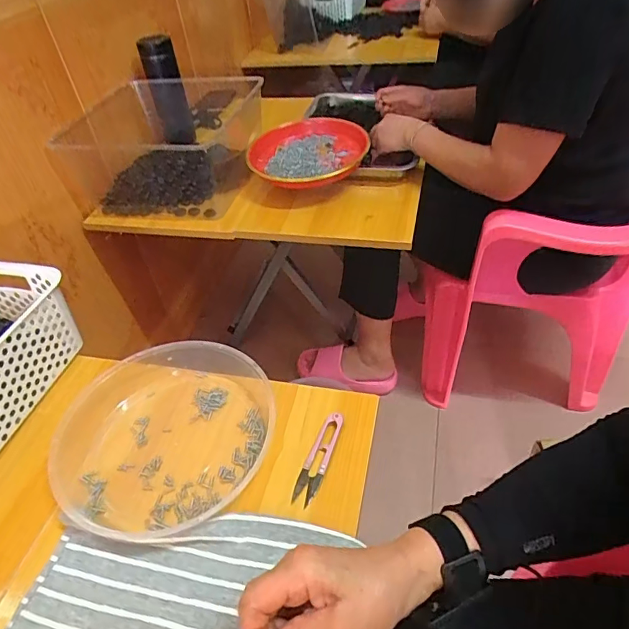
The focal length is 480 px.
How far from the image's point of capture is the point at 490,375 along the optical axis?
1325 millimetres

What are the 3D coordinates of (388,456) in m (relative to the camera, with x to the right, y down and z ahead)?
(0.166, 0.317, 1.077)

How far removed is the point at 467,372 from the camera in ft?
4.359

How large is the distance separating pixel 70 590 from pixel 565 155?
802mm

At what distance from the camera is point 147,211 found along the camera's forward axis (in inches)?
35.10

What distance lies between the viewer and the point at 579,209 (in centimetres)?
81.9

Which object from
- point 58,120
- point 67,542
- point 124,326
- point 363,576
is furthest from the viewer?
point 124,326

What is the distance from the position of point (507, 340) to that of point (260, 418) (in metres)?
0.895

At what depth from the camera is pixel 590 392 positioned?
1068 mm

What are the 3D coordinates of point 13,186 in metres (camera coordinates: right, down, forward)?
(-0.472, -0.201, 0.755)

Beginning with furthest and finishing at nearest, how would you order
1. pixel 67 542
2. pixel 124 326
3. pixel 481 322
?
pixel 481 322 > pixel 124 326 > pixel 67 542

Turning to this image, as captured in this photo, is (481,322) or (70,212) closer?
(70,212)

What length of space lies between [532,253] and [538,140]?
198 mm

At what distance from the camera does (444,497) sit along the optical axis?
1.025 meters

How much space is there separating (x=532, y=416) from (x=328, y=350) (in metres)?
0.483

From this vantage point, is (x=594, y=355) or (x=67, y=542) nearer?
(x=67, y=542)

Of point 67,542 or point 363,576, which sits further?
point 67,542

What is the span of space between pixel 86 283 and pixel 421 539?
0.805 m

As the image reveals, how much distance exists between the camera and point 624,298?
0.943 m

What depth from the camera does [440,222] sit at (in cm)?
88.8

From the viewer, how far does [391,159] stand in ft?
3.141

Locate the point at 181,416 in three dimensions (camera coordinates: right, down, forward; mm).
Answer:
(-153, 117, 557)

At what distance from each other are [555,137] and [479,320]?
1.919ft
